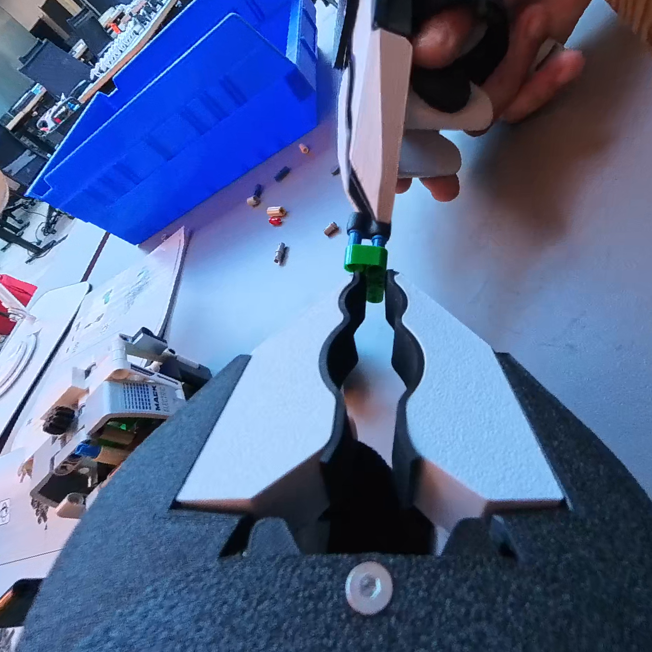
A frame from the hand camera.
Which one is closer up, point column 251, row 277 or the table at column 613, row 308? Looks like the table at column 613, row 308.
Is it point column 371, row 511 or point column 270, row 573 that's closer to the camera? Point column 270, row 573 is nearer the lens.
Looking at this photo, is point column 419, row 14 farther from the camera than point column 517, row 580? Yes
So is point column 621, row 158 further from the camera than 0.3 meters, would you say? No
Give me the range from the camera to point column 499, row 64. I'd say 0.171 meters.
